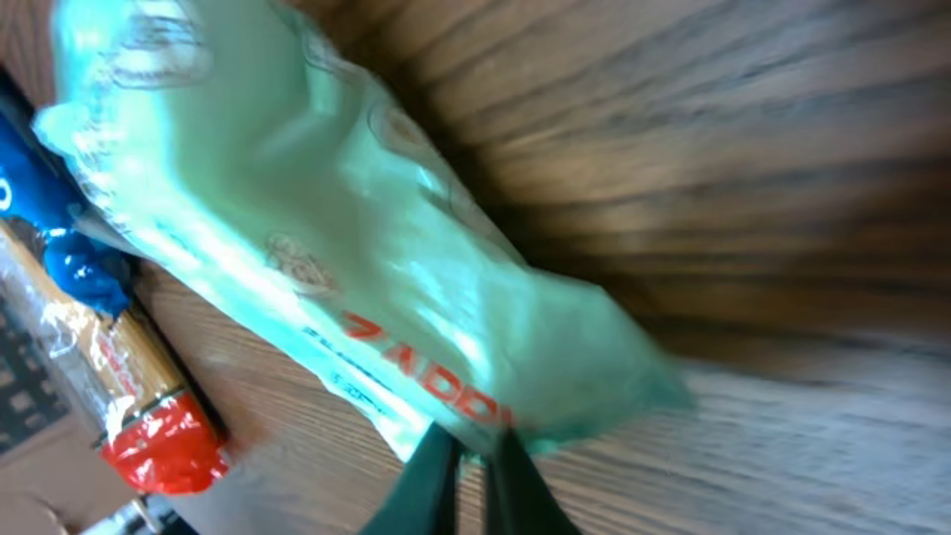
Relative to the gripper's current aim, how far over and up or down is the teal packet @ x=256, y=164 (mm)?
left by 37 mm and up by 53 mm

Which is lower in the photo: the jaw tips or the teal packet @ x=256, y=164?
the jaw tips

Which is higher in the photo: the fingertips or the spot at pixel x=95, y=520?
the fingertips

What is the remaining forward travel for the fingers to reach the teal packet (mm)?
10 mm

